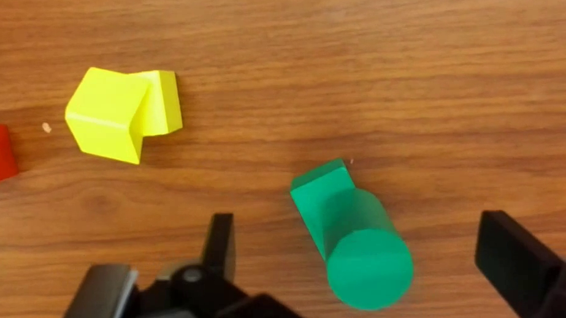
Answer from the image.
Prompt: How far back from the lens is the green cylindrical block? Use a full sentence.
Response: Looking through the camera, the green cylindrical block is about 17.2 centimetres away.

Prompt: What's the depth to the point at (x=341, y=26)? Use a full sentence.
Response: The camera is separated from the point at (x=341, y=26) by 23.1 centimetres.

